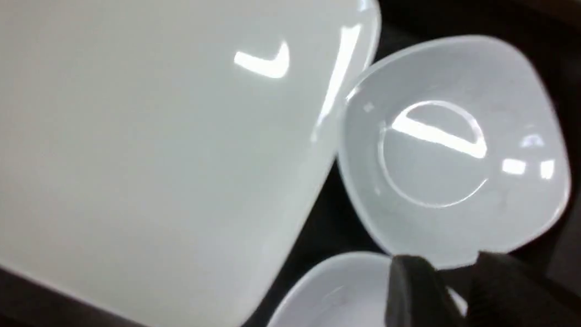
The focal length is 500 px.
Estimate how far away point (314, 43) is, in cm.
28.7
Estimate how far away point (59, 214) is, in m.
0.28
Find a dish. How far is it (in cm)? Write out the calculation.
Position in the image: (454, 156)
Edge pixels: (345, 185), (556, 119)
Apparent size = sqrt((556 - 345)^2 + (185 - 119)^2) = 221 px
Real size ≈ 12.6 cm
Distance = focal length * real size / apparent size = 500 * 12.6 / 221 = 28.5 cm
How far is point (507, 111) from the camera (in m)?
0.29
